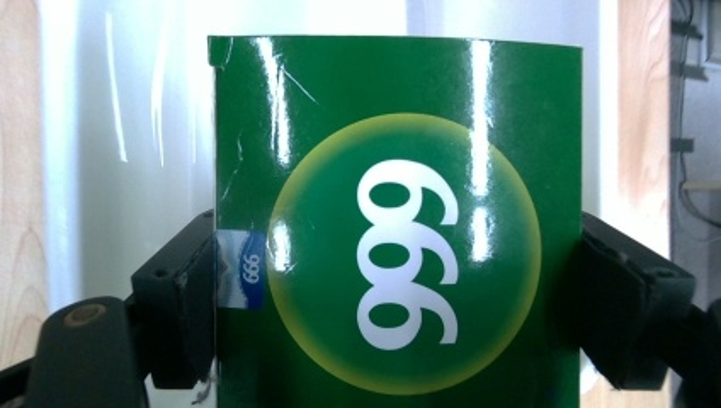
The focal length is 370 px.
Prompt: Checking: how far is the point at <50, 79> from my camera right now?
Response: The distance from the camera to the point at <50, 79> is 19.4 cm.

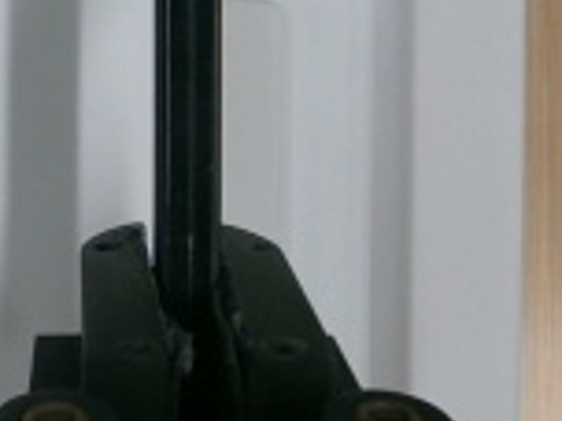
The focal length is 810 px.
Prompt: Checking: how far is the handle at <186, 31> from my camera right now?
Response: The distance from the camera to the handle at <186, 31> is 9.4 cm.

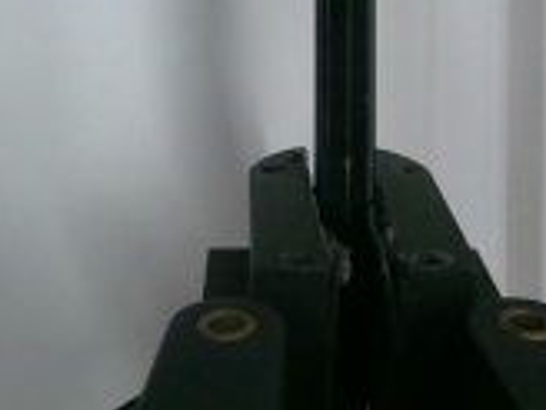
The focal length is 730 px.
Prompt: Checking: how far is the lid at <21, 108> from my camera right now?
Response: The distance from the camera to the lid at <21, 108> is 16.1 cm.

